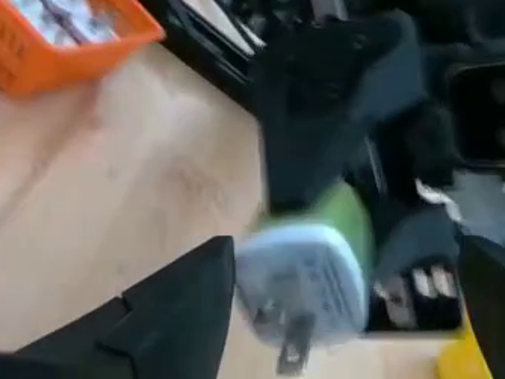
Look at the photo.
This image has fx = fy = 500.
Q1. Are you pointing at the green-and-white plug-in charger near column 304, row 258 closely enough that the miss is under 2.4 cm?
A1. yes

